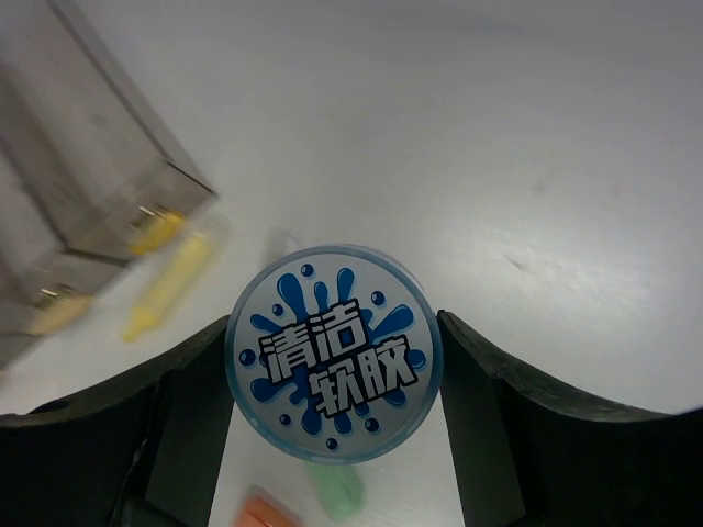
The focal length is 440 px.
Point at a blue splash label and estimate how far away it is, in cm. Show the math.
Position in the image: (335, 345)
Endpoints: (333, 246), (333, 461)
Apparent size = 461 - 246 = 215 px
Physical size: about 5.9 cm
Distance from the camera = focal length * physical size / apparent size = 440 * 5.9 / 215 = 12.1 cm
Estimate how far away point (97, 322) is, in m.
0.309
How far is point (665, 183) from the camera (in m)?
0.270
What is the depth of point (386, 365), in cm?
11.7
